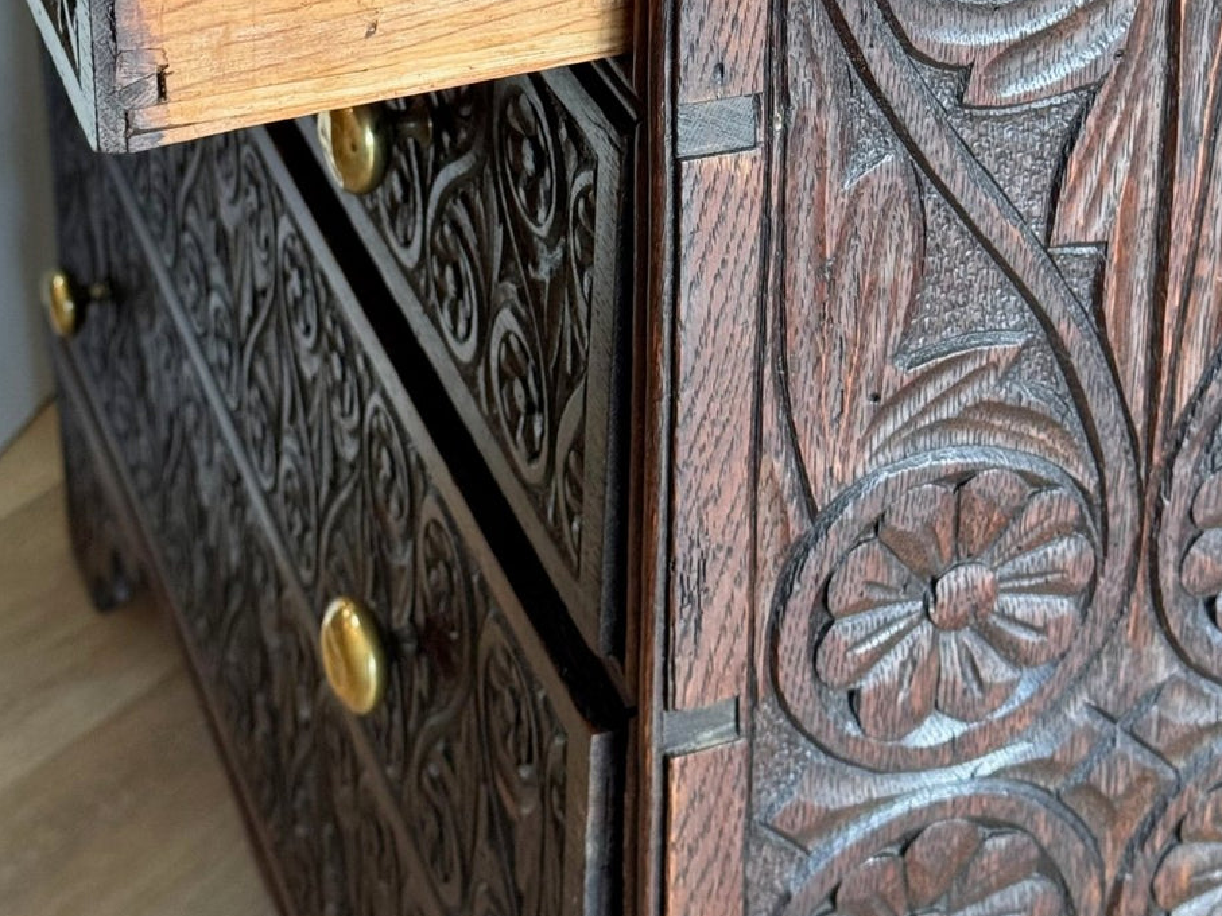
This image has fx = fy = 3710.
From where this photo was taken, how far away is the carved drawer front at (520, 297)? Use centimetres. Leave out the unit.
130.5
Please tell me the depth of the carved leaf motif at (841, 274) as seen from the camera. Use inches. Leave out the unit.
47.5
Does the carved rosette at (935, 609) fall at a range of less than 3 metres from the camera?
Yep
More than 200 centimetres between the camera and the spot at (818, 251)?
Nope
